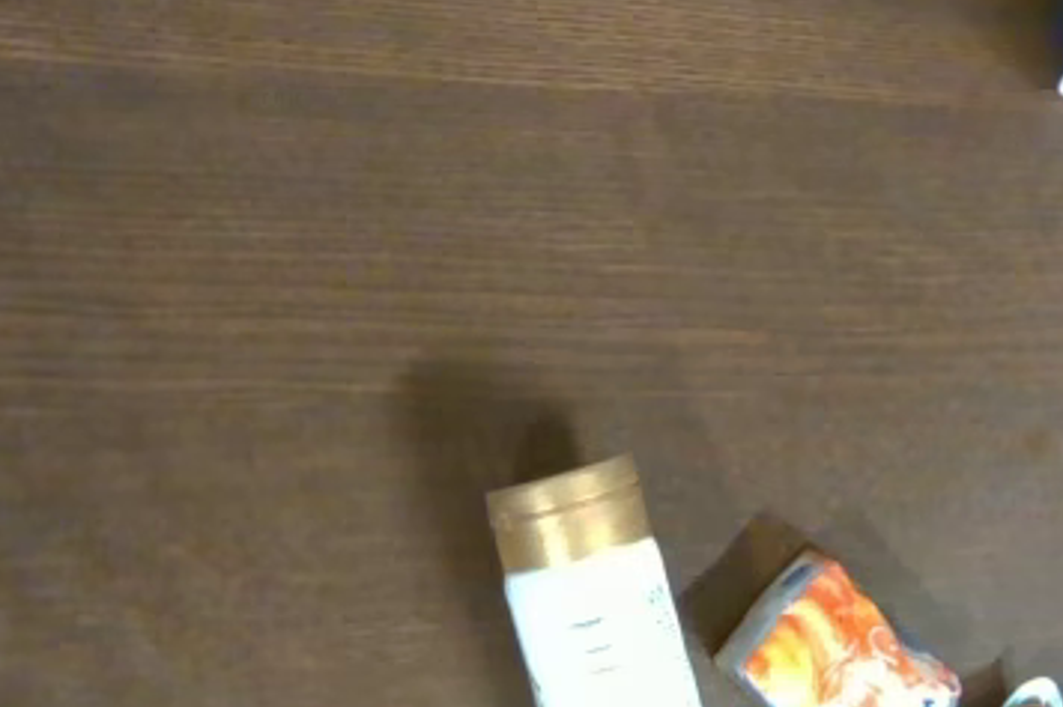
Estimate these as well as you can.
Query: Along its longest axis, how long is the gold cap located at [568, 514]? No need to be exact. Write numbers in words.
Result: four centimetres
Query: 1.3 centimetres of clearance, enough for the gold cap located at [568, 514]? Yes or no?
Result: no
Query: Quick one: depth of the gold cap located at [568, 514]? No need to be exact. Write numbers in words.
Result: twenty-nine centimetres
